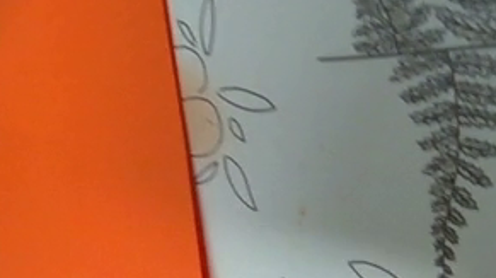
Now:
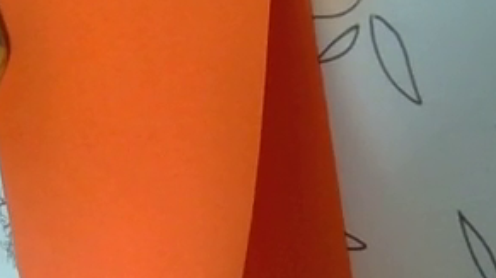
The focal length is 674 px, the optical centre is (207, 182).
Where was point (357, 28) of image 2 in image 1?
[216, 163]
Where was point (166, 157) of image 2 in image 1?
[86, 253]
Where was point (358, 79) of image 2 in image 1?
[218, 195]
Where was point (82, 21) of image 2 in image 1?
[23, 153]
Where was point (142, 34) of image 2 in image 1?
[70, 164]
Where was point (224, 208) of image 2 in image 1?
out of view
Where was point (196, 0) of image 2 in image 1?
[111, 142]
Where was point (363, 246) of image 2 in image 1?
out of view
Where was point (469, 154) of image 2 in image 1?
[286, 241]
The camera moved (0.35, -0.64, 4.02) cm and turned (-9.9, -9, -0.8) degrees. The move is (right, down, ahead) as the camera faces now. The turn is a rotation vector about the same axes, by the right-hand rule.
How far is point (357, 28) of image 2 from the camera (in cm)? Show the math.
Match in image 1: (216, 163)
Lens distortion: small
Corrected for the turn = (216, 163) rotated by (9.9, 9, 0.8) degrees = (326, 44)
Shift in x = 326 - 357 = -31 px
Pixels from centre = 326 - 207 = 119 px
Depth = (focal length · move right - pixels from centre · move ahead) / shift = (674 · 0.35 - 119 · 4.02) / (-31) = (235.9 - 478.38) / (-31) = -242.48 / (-31) = 7.8 cm
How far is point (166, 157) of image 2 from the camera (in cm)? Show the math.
Match in image 1: (86, 253)
Lens distortion: small
Corrected for the turn = (86, 253) rotated by (9.9, 9, 0.8) degrees = (193, 135)
Shift in x = 193 - 166 = 27 px
Pixels from centre = 193 - 207 = -14 px
Depth = (focal length · move right - pixels from centre · move ahead) / shift = (674 · 0.35 - (-14) · 4.02) / 27 = (235.9 - (-56.28)) / 27 = 292.18 / 27 = 10.8 cm
